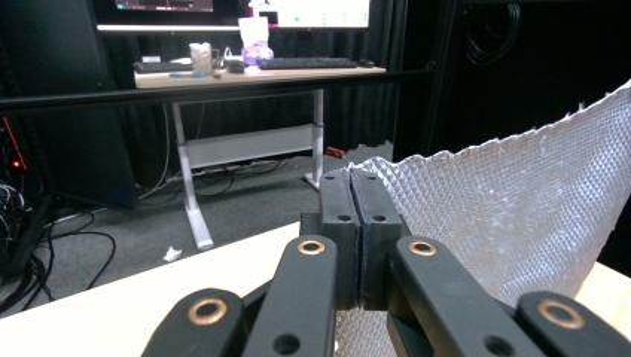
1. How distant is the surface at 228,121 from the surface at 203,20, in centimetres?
66.7 cm
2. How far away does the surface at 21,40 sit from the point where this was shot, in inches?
52.0 in
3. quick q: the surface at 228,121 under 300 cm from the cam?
yes
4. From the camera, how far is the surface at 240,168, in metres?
2.167 m
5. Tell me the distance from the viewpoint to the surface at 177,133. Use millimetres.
1483 mm
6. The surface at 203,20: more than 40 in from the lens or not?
yes
